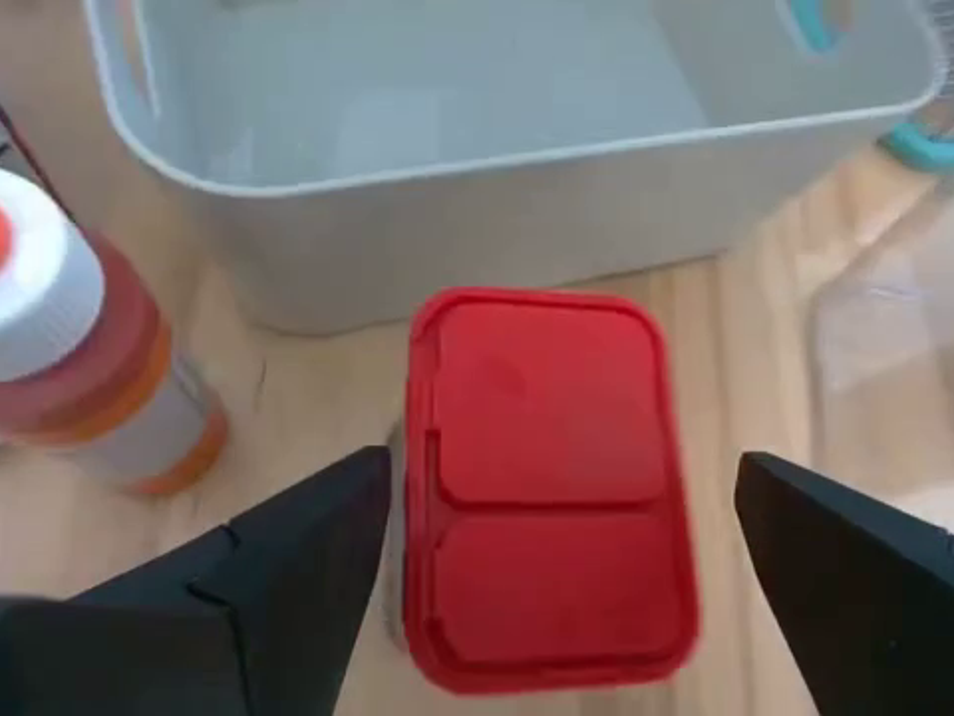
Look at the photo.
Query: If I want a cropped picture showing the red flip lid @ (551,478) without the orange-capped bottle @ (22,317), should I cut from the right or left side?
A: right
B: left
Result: B
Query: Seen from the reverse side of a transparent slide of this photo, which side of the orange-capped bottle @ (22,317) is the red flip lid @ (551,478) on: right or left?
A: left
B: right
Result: A
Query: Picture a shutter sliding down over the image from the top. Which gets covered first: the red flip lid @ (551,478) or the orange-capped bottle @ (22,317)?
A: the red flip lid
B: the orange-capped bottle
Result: B
